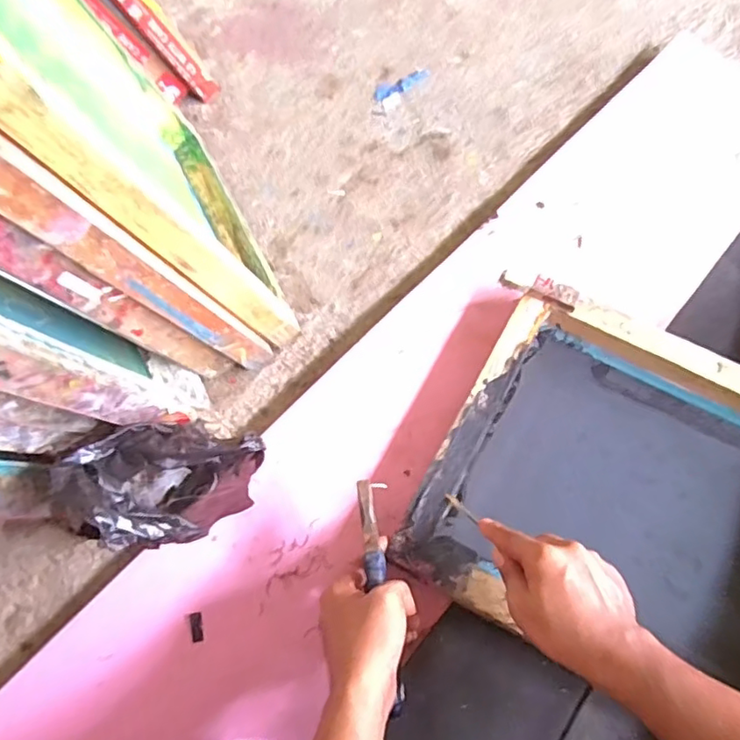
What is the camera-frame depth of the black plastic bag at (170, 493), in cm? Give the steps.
Opposite edges: (50, 466), (260, 466)
True span across the line of sight ≈ 19.2 cm
Apparent span = 260 − 50 = 210 px
Focal length ≈ 590 px
Depth = focal length × true span / apparent span = 590 × 19.2 / 210 = 53.9 cm
